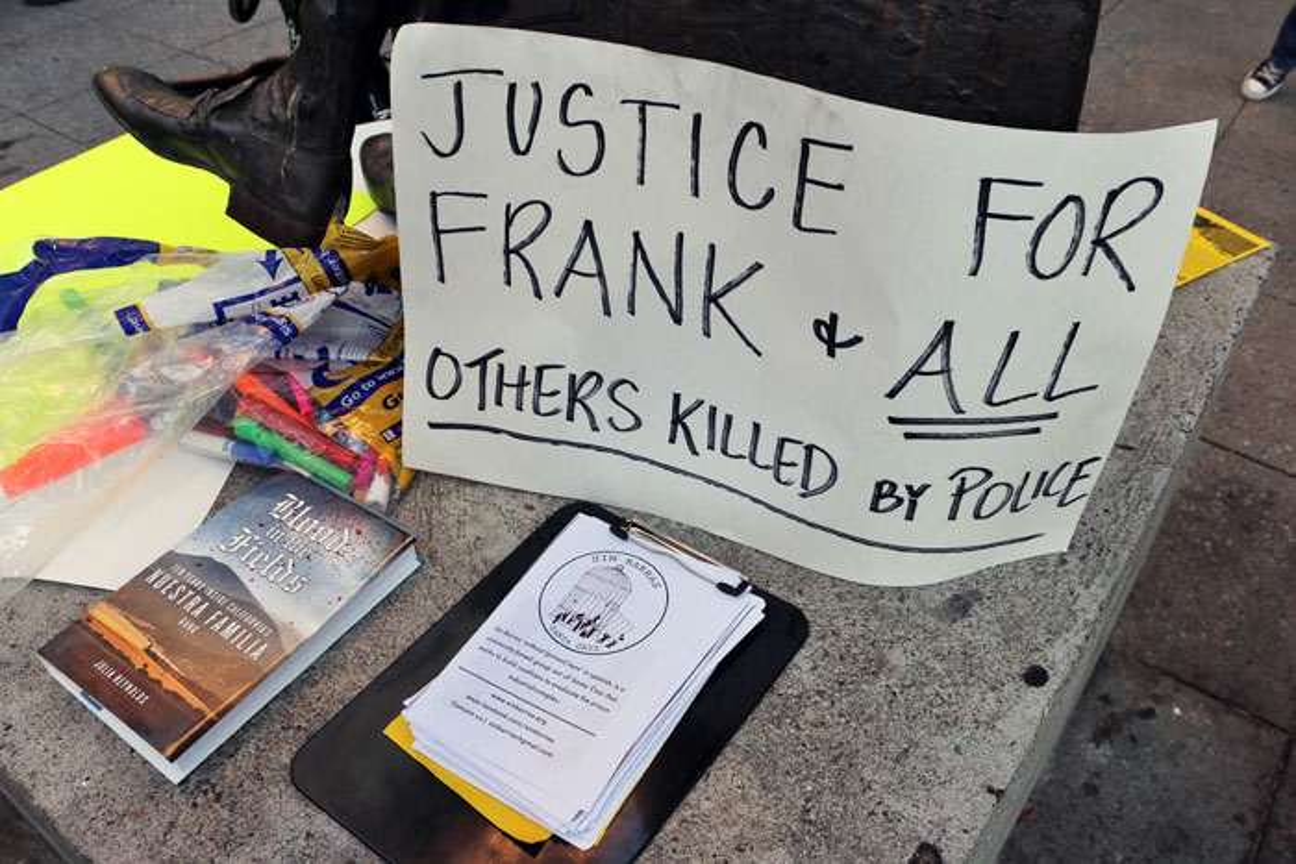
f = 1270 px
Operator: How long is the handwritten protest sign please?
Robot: 51.0 cm
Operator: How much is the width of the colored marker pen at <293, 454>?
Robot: 1.5 cm
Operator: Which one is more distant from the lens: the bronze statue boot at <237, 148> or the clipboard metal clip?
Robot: The bronze statue boot
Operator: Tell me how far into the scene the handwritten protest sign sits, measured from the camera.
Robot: 85.8 cm
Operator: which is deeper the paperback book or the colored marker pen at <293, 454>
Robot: The colored marker pen
